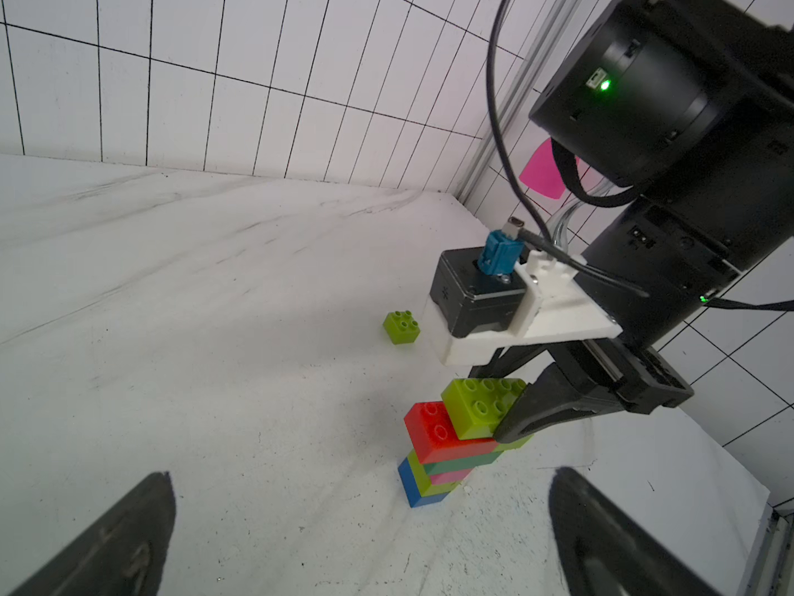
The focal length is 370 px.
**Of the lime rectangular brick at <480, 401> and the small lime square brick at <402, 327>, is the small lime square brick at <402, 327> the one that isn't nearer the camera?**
Yes.

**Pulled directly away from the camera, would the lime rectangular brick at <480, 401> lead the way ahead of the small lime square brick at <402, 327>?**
No.

